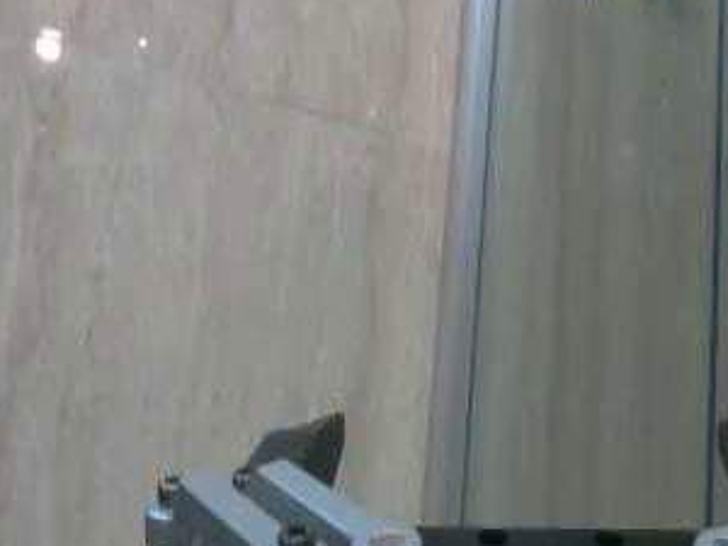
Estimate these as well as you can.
How far does the camera sit from the point at 673,474? Round it. Reply in plain English. -> 23 inches or so.
Is the distance from the camera to the point at 564,505 greater than the distance to the point at 270,6? -> No
Does the point at 100,455 lie beyond 20 inches of the camera? -> Yes
Checking: how far is the point at 52,338 from my camera right now? Round it. Reply in plain English. -> 30 inches from the camera.
Distance between the point at 52,338 and the point at 673,474 please
Round it. Reply in plain English. -> My estimate is 21 inches.
